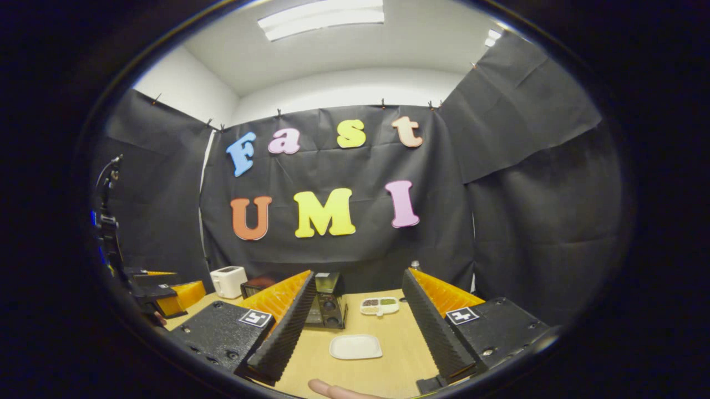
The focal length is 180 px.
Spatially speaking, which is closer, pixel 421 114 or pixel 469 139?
pixel 469 139

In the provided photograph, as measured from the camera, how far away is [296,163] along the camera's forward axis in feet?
3.548

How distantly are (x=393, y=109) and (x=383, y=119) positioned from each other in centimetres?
16.8

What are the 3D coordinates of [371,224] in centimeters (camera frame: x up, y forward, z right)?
(-13.9, 100.5, 8.7)

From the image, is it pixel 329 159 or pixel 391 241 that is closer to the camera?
pixel 391 241

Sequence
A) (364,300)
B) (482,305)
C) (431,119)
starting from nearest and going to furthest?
(482,305), (364,300), (431,119)

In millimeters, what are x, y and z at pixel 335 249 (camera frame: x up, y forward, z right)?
(-301, 979, -119)

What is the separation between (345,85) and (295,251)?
1.856 metres

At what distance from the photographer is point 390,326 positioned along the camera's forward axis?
463mm

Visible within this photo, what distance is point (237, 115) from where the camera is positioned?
1.474m

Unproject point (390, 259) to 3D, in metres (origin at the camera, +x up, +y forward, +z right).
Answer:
(-0.368, 0.961, 0.193)

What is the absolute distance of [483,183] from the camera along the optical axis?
31.58 inches

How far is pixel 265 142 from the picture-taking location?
3.591 ft

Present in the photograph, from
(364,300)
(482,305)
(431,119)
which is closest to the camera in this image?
(482,305)

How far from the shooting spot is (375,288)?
92.5 cm

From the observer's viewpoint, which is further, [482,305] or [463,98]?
[463,98]

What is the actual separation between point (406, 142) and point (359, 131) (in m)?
0.332

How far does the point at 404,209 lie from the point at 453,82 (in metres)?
1.976

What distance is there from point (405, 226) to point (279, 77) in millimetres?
2401

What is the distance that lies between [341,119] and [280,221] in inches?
35.10

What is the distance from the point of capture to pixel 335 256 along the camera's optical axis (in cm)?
96.7

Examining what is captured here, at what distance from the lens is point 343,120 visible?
1145 millimetres

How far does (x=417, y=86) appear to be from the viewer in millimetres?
1419
